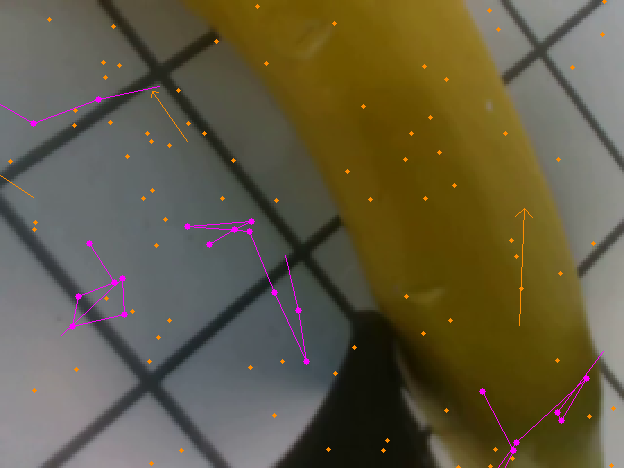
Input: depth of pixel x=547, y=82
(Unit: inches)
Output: Roughly 6 inches from the viewpoint.
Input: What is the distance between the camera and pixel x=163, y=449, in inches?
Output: Looks like 5 inches.
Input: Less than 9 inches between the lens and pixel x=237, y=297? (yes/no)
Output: yes
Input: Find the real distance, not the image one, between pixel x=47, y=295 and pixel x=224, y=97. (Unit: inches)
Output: Estimated: 2 inches.
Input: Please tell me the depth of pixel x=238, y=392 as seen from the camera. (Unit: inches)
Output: About 5 inches from the camera.
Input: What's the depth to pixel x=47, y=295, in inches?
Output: 5 inches.
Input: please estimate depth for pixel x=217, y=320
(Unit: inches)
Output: The depth is 5 inches.
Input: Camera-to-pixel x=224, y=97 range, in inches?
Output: About 5 inches from the camera.
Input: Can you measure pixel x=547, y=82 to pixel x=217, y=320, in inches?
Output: Looks like 4 inches.
